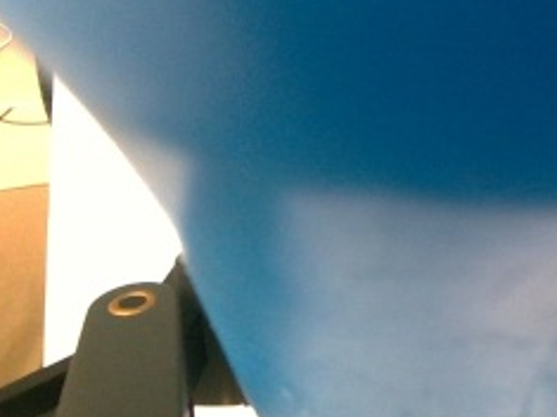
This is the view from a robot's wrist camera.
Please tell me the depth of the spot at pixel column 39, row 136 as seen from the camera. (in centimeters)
126.4 cm

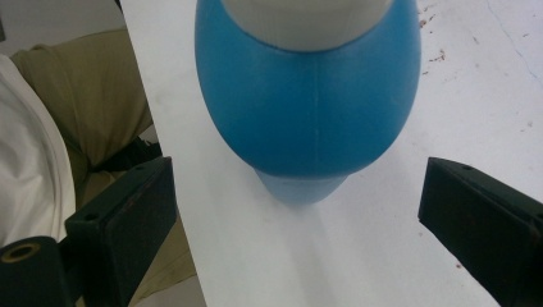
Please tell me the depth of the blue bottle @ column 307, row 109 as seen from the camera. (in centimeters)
5.2 cm

